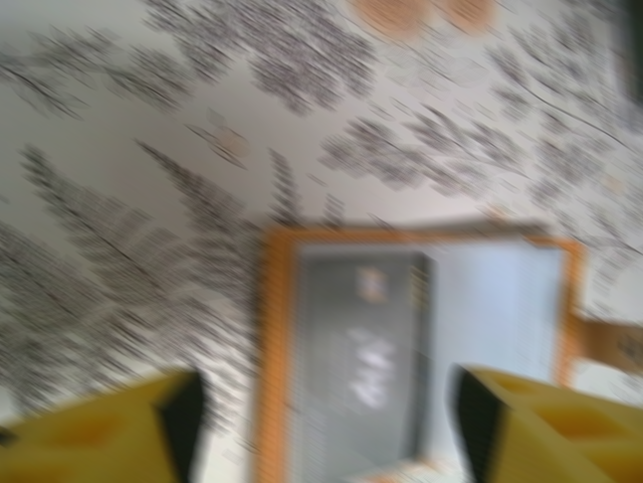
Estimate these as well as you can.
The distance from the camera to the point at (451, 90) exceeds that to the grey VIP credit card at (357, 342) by 3 cm.
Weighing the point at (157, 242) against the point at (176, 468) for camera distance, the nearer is the point at (176, 468).
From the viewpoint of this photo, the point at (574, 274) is 19 cm away.
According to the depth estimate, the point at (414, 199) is 17 cm from the camera.
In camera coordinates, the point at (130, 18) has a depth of 12 cm.
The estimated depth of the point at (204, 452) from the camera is 13 cm.
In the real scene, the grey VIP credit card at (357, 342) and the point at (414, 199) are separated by 6 cm, point to point.
